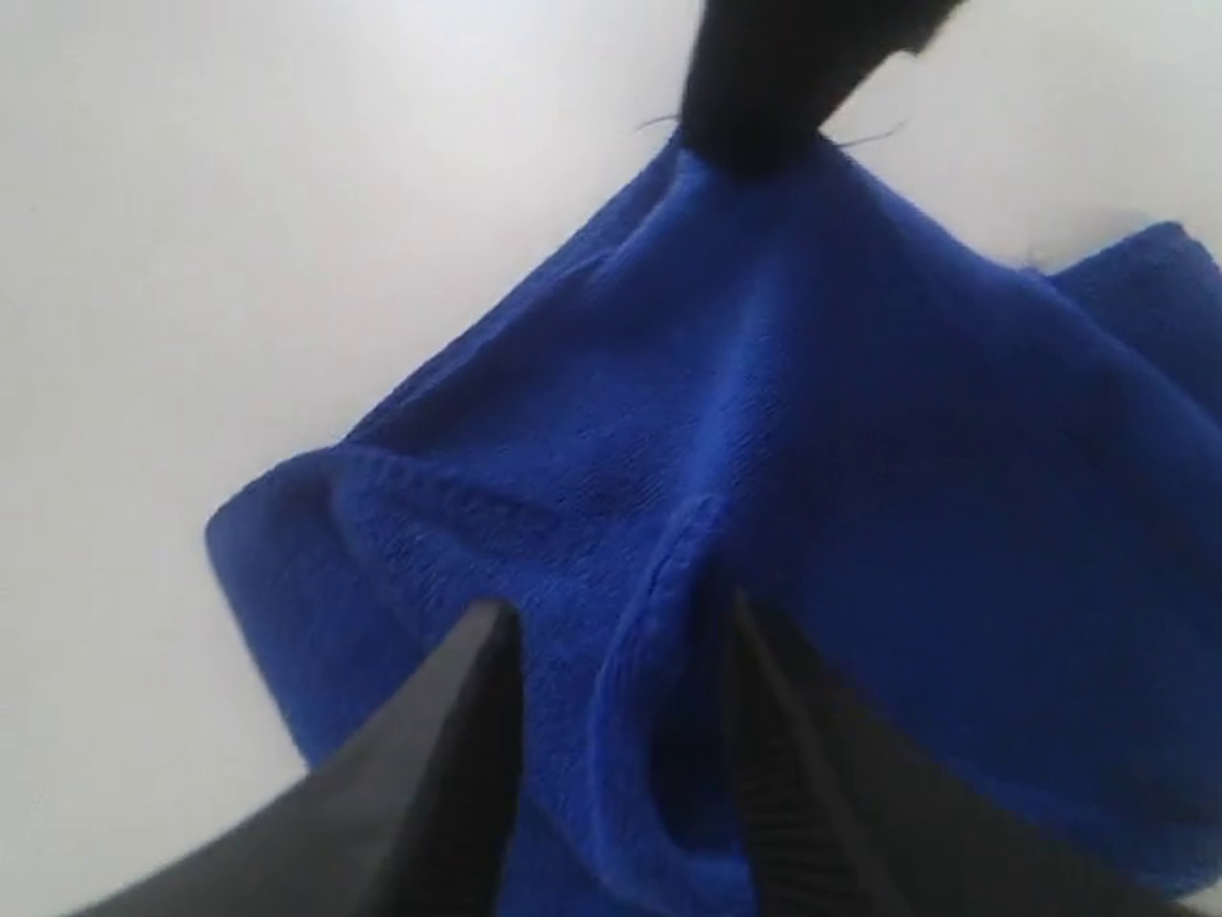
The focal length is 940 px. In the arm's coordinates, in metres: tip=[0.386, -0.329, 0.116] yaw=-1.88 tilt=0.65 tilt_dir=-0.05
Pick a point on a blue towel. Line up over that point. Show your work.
Blue towel: pixel (944, 453)
Where the gripper would land: (701, 670)
Gap right in the image ~ 0.055 m
Gap up in the image ~ 0.045 m
Image right, in the arm's axes = (cos(yaw), sin(yaw)) = (cos(-1.88), sin(-1.88)) = (-0.304, -0.953)
Image up, in the arm's axes = (-sin(yaw), cos(yaw)) = (0.953, -0.304)
Move = gap right * image right + gap up * image up = 0.055 * (-0.304, -0.953) + 0.045 * (0.953, -0.304) = (0.026, -0.066) m
Target = tip + move = (0.386, -0.329) + (0.026, -0.066) = (0.412, -0.395) m
Length of the move = sqrt(0.026**2 + (-0.066)**2) = 0.071 m
Lined up already (within 0.02 m)? 0.071 >= 0.02, so no
